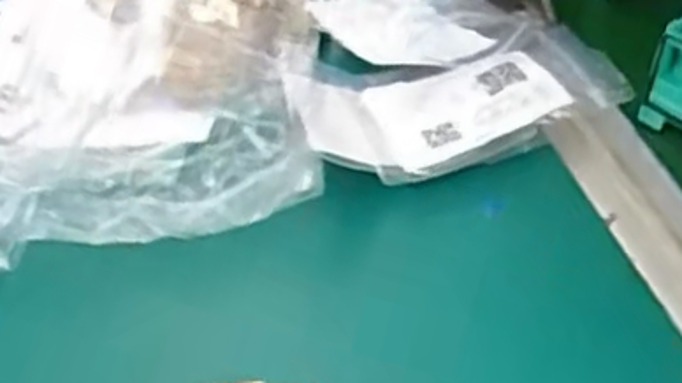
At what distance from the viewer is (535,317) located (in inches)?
16.58

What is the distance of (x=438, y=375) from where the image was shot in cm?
42.9

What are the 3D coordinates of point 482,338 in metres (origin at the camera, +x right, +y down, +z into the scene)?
(0.055, 0.057, 0.426)

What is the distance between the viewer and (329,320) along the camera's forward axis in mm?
448

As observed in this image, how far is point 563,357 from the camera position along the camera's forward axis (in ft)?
1.343

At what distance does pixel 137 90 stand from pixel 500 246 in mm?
192

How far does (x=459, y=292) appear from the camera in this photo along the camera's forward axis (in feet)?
1.427

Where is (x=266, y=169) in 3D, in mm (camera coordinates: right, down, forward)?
(-31, -10, 483)

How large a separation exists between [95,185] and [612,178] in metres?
0.223

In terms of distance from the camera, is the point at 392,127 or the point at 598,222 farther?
the point at 392,127

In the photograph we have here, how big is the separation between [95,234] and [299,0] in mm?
161

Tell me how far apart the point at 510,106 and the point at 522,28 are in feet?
0.191

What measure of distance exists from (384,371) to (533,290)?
67mm

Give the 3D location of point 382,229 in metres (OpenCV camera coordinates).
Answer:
(0.017, 0.015, 0.451)

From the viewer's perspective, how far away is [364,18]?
53.8 cm

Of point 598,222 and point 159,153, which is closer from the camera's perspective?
point 598,222

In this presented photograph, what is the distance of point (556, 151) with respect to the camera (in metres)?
0.472

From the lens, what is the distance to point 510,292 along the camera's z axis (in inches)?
16.87

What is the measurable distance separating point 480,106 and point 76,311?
0.626 ft

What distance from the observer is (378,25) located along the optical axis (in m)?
0.532
